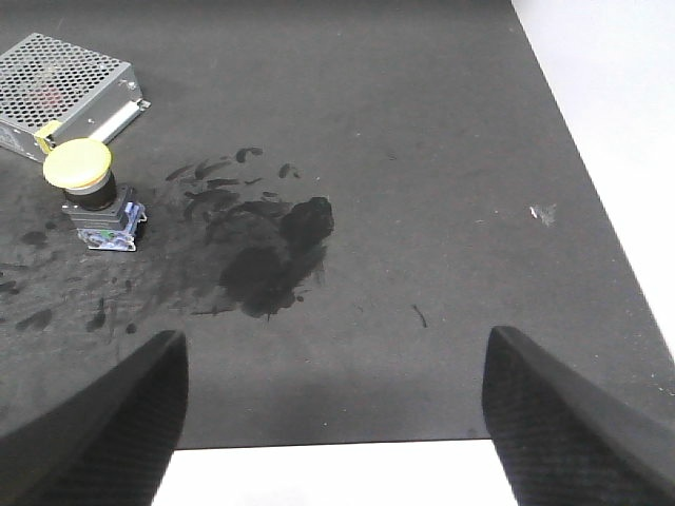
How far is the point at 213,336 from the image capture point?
12.87 inches

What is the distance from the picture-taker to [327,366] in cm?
31.5

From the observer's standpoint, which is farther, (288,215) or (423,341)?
(288,215)

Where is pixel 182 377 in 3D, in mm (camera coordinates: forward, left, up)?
(113, 33, -31)

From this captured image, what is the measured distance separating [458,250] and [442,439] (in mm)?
129

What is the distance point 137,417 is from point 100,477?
14 millimetres

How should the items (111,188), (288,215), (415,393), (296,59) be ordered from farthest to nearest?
(296,59), (288,215), (111,188), (415,393)

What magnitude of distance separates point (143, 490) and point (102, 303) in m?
0.274

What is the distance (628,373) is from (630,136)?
15.7cm

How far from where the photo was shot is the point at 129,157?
1.384ft

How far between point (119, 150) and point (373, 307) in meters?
0.248

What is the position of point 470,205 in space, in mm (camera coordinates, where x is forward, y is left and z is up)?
(388, -99, 24)

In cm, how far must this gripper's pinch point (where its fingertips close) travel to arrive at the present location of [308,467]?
16.3

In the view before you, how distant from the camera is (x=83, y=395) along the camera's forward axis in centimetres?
8.8

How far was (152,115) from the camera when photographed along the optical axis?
452mm

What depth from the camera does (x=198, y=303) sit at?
0.341 m

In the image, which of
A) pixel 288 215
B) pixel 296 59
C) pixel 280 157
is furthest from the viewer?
pixel 296 59

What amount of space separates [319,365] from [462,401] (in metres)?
0.086

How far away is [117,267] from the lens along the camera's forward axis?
35.8 centimetres

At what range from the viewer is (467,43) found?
511 millimetres

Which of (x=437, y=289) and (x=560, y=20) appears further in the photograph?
(x=560, y=20)

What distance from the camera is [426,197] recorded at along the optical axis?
0.393 metres

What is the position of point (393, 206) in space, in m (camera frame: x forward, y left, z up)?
(0.389, -0.042, 0.023)

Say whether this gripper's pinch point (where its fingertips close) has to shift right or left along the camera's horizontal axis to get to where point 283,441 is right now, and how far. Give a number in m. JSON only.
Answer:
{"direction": "left", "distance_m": 0.030}

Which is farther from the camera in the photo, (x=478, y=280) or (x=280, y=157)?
(x=280, y=157)

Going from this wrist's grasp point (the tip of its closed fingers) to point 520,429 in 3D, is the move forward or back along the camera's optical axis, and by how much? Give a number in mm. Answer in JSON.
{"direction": "back", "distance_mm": 19}

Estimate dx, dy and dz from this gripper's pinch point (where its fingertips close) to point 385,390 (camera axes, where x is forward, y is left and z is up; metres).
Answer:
(0.185, -0.028, -0.060)
